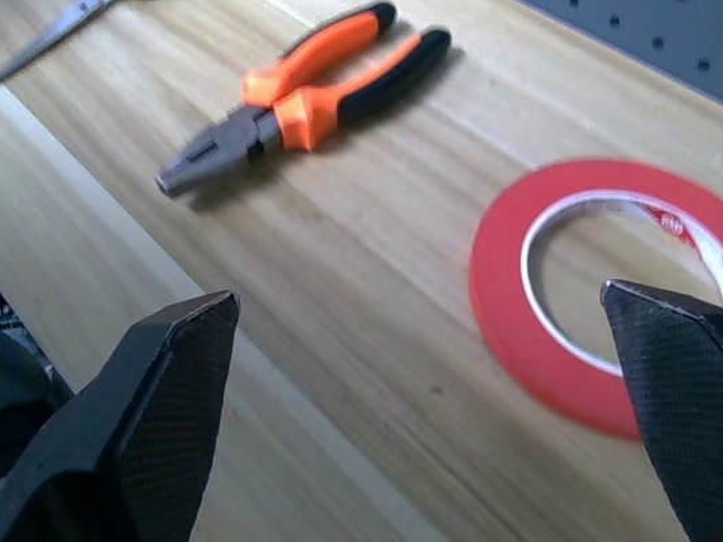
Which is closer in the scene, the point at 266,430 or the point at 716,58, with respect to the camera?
the point at 266,430

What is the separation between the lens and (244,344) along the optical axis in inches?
7.54

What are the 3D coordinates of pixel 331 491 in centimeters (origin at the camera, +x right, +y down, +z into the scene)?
(-0.9, 6.8, 16.4)

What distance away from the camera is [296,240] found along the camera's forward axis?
0.702 ft

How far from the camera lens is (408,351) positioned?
0.188 m

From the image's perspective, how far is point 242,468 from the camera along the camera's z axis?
169 mm

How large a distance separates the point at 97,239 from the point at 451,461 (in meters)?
0.164

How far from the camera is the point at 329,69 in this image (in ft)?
0.879

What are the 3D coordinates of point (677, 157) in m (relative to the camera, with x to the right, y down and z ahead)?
(0.141, -0.051, 0.231)

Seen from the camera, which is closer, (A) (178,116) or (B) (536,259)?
(B) (536,259)

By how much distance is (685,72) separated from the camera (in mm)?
259

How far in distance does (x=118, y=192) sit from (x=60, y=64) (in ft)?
0.342

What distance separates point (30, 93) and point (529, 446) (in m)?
0.284

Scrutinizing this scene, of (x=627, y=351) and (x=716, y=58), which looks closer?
(x=627, y=351)

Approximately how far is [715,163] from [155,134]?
0.834 ft

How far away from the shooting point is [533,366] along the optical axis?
17.8cm

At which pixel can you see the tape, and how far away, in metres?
(521,321), 0.187 metres

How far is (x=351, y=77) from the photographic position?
0.267 m
